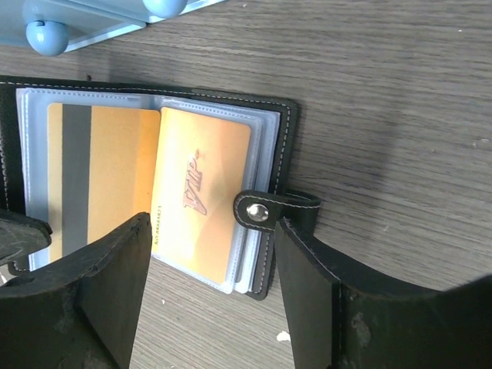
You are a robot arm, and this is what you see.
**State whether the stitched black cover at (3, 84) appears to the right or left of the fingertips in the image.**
left

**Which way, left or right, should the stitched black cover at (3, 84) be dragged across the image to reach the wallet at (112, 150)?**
right

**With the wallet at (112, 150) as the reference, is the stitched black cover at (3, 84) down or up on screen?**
up

